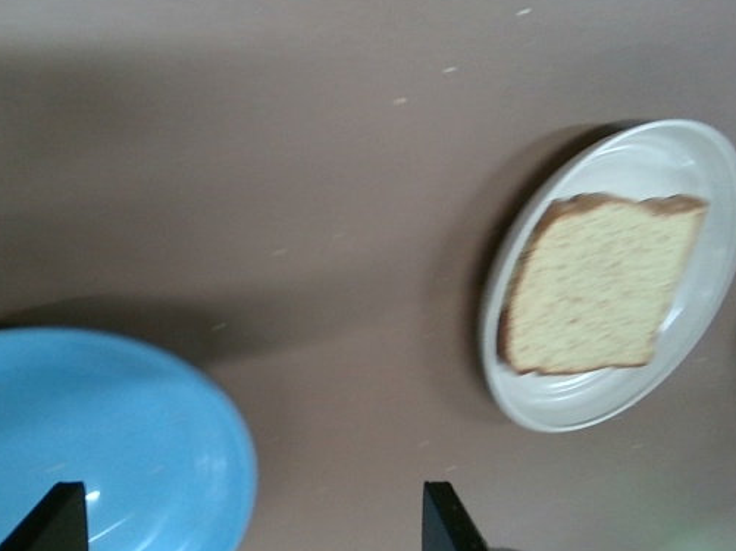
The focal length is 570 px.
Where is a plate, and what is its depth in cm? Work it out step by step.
Location: (664, 157)
Opposite edges: (503, 408), (722, 135)
Size in the image = √((722 − 503)² + (408 − 135)²) = 350 px
Real size ≈ 19.7 cm
Distance = focal length × real size / size in the image = 570 × 19.7 / 350 = 32.1 cm
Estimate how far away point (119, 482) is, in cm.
27.4
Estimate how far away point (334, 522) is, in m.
0.354
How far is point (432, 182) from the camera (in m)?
0.285
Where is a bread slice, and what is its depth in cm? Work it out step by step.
Location: (603, 260)
Opposite edges: (561, 374), (626, 199)
Size in the image = √((626 − 561)² + (374 − 199)²) = 187 px
Real size ≈ 11.6 cm
Distance = focal length × real size / size in the image = 570 × 11.6 / 187 = 35.4 cm
